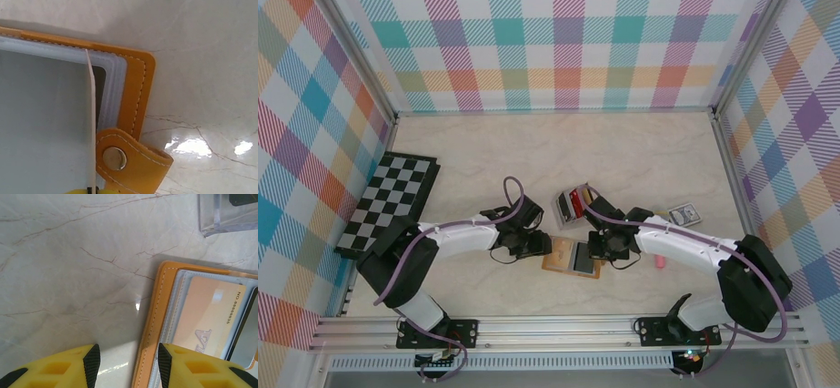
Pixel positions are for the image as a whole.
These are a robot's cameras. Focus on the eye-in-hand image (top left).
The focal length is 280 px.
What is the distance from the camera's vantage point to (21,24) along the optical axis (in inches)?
4.67

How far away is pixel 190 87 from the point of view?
0.402ft

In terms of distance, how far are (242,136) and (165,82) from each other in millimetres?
40

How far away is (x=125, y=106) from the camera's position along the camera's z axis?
0.123m

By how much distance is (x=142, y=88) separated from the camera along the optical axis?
4.83 inches

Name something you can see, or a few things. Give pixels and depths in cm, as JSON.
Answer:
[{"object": "thin card", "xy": [91, 119], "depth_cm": 11.8}, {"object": "open card holder", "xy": [138, 80], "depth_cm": 12.1}]

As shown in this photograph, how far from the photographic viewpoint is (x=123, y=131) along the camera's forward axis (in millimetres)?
116

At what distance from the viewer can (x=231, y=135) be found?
5.02 inches

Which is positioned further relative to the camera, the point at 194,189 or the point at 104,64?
the point at 194,189

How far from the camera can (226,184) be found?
0.134m

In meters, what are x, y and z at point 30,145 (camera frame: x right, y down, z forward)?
(-0.045, 0.022, 0.124)

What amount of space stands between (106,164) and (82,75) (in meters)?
0.038

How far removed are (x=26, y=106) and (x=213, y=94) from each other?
0.080m

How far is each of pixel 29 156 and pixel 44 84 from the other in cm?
3.5

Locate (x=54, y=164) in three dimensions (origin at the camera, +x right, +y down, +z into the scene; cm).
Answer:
(-3.4, 3.1, 12.7)

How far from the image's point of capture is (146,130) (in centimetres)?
12.9
